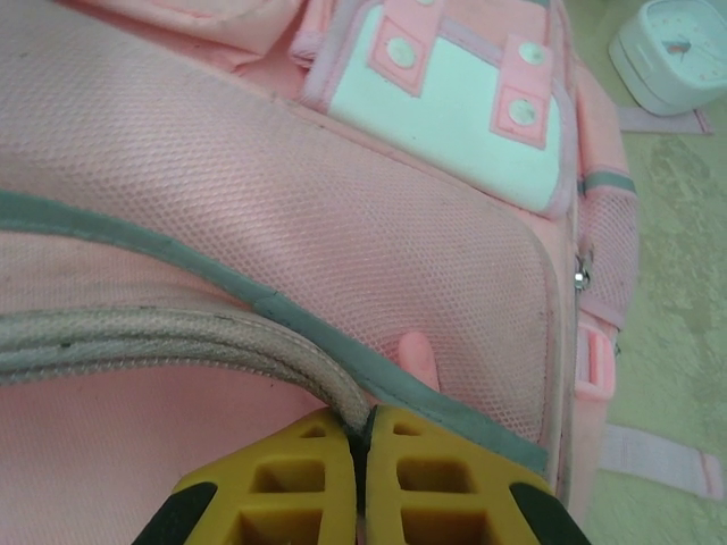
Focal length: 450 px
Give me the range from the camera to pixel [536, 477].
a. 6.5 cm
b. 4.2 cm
a
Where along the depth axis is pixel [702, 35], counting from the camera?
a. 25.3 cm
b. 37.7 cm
b
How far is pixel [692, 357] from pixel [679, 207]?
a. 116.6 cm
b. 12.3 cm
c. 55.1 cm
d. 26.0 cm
b
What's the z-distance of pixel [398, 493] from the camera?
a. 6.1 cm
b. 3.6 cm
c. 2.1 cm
a
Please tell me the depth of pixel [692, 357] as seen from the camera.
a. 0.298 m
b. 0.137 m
a
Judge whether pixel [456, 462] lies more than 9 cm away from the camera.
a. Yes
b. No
b
